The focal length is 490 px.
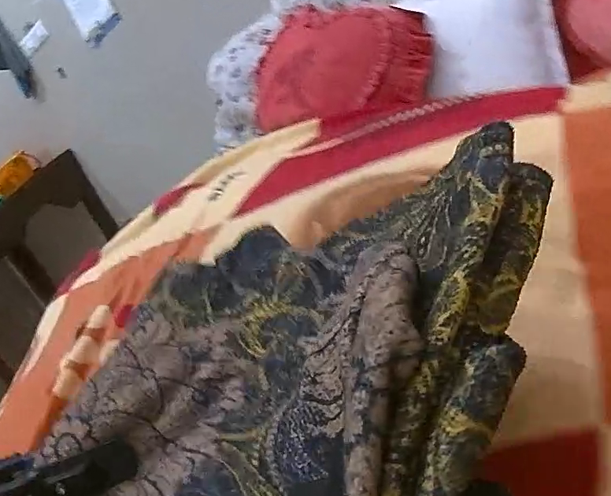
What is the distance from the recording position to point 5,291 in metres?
2.254

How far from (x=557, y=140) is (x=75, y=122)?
6.279ft

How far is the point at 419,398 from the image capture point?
90 mm

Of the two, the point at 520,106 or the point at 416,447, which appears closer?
the point at 416,447

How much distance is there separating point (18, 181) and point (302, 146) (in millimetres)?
1669

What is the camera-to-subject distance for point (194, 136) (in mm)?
1640

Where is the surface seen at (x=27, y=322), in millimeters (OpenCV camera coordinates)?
(-1559, 339, 2346)

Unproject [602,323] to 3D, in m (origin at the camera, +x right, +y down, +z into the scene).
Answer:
(0.143, 0.034, 0.201)

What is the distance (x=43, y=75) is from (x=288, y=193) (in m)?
1.790

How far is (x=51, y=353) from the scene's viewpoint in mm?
525

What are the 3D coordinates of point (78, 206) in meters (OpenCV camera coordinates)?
(-1.003, -0.206, 1.959)

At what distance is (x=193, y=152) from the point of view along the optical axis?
167.7 cm

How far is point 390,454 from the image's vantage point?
0.086m

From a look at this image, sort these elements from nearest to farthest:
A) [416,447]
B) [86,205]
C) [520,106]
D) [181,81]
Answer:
1. [416,447]
2. [520,106]
3. [181,81]
4. [86,205]

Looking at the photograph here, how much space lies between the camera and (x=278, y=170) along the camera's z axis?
0.524 meters

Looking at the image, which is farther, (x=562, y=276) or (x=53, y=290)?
(x=53, y=290)

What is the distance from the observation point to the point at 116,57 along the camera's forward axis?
1.558 metres

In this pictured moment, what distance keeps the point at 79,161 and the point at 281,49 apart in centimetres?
131.7

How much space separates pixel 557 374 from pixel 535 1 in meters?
0.756

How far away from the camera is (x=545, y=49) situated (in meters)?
0.696

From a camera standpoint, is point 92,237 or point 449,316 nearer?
point 449,316

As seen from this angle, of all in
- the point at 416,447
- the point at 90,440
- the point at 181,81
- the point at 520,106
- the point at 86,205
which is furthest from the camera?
the point at 86,205

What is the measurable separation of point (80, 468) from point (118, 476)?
0.058ft
